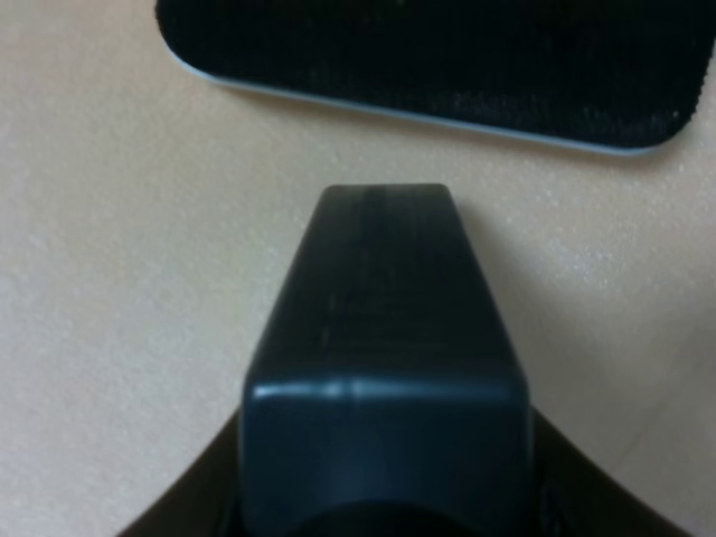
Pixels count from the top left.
(1) Between the surface at (615, 433) and the flat block seen at (437, 67), what's closest to the camera?
Solution: flat block seen at (437, 67)
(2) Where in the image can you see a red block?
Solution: red block not visible
(3) Along the viewing direction, how far away is the surface at (698, 355) in cm? Roughly is fine. Number only.
Solution: 21
